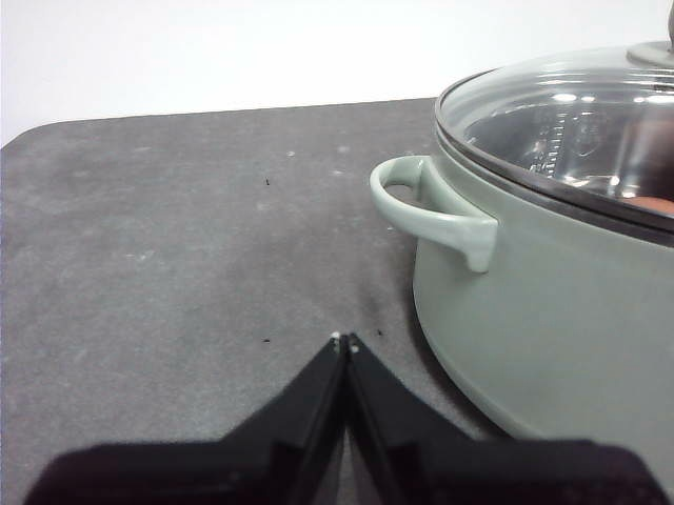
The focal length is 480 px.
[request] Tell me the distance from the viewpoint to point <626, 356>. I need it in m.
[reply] 0.165 metres
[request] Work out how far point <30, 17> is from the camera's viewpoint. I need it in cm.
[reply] 63.0 centimetres
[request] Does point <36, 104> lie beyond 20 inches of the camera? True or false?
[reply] true
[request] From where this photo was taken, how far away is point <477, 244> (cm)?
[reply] 19.2 centimetres
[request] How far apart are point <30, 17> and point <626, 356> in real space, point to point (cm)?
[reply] 77.5 centimetres
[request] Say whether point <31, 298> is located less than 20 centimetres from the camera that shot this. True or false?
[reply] false
